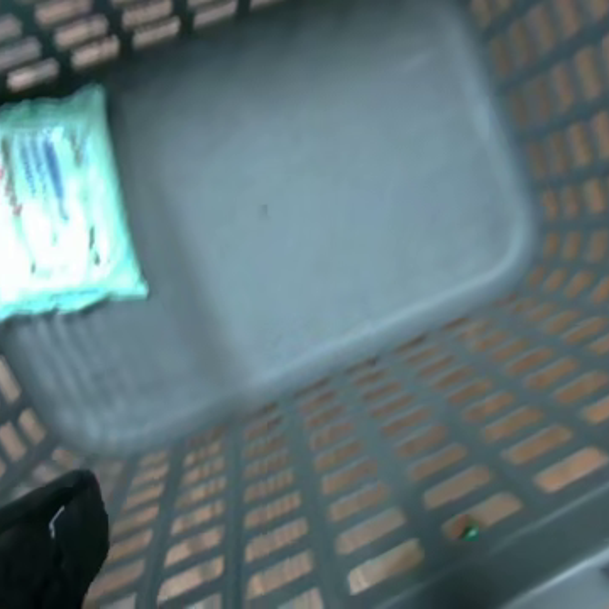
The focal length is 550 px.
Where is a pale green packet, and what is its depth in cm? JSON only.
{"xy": [38, 146], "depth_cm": 32.2}
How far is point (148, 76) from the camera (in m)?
0.34
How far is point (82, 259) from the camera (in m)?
0.33
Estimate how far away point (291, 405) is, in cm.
34.1
